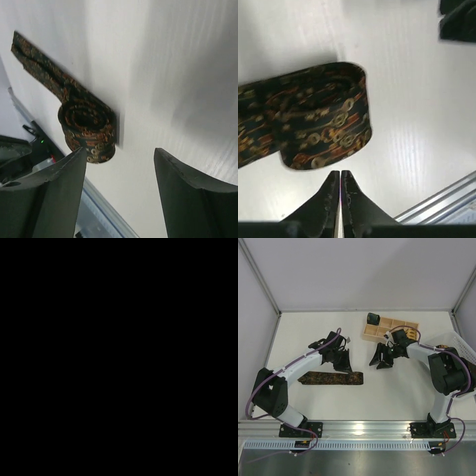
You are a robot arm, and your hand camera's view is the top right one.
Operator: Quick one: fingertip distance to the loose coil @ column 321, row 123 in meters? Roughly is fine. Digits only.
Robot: 0.04
